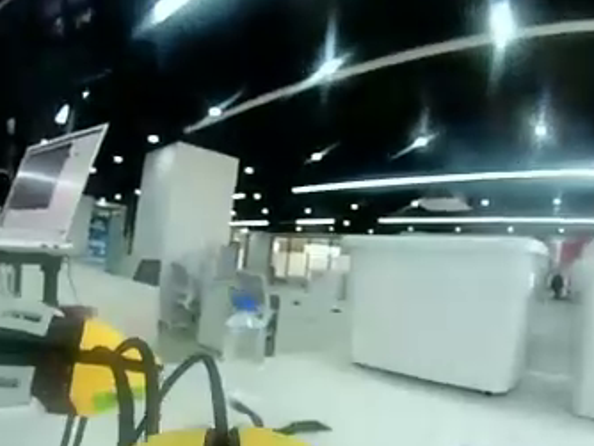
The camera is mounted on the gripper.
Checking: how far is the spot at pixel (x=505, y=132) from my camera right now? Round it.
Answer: The camera is 385 centimetres from the spot at pixel (x=505, y=132).
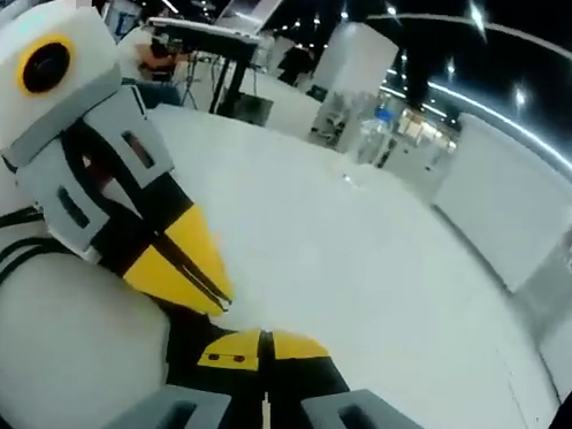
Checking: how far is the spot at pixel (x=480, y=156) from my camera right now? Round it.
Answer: The camera is 44 centimetres from the spot at pixel (x=480, y=156).
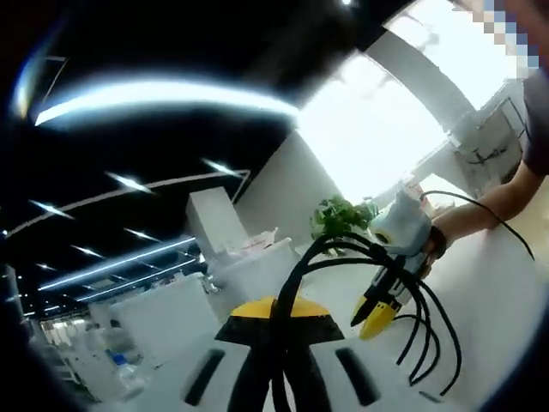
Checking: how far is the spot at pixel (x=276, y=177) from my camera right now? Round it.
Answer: The camera is 338 centimetres from the spot at pixel (x=276, y=177).
